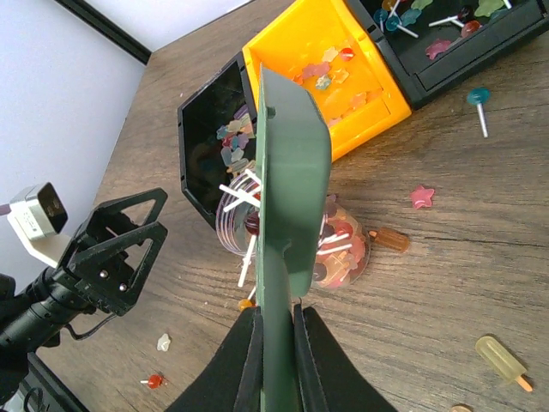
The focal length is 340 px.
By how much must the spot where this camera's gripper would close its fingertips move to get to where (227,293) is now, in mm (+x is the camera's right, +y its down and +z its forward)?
(-54, 68, 294)

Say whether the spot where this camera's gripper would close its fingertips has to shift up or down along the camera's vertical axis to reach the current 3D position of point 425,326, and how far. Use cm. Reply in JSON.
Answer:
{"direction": "down", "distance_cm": 5.7}

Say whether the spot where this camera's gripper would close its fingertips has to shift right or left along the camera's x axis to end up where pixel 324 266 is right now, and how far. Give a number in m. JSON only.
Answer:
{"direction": "right", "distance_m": 0.039}

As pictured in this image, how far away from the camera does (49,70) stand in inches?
27.83

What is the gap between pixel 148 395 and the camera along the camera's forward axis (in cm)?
41.4

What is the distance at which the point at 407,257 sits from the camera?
0.28 m

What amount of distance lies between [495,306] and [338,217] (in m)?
0.12

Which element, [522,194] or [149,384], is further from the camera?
[149,384]

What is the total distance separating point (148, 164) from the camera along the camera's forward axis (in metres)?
0.62

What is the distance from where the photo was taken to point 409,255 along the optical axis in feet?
0.91

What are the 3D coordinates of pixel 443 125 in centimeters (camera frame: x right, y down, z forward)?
(15.2, -7.1, 29.6)

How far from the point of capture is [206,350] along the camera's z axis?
0.38 m

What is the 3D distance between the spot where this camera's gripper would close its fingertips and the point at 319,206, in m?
0.04

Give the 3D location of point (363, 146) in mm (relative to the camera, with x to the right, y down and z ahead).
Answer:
(92, -61, 341)

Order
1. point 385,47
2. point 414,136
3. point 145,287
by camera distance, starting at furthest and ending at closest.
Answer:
point 145,287 > point 414,136 > point 385,47

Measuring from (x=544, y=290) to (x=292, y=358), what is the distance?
22.3 cm

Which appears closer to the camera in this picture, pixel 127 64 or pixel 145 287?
pixel 145 287

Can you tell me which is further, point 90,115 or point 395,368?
point 90,115

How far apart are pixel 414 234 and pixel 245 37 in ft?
1.48

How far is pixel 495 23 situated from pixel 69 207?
80.1 cm

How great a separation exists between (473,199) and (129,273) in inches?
12.24

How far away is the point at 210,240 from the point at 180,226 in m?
0.08

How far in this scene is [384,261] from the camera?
288 mm

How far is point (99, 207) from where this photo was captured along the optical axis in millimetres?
376

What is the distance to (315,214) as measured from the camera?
0.12 m

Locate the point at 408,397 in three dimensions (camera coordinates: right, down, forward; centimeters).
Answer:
(9.9, 14.0, 24.2)

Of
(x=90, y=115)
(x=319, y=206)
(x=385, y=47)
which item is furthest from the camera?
(x=90, y=115)
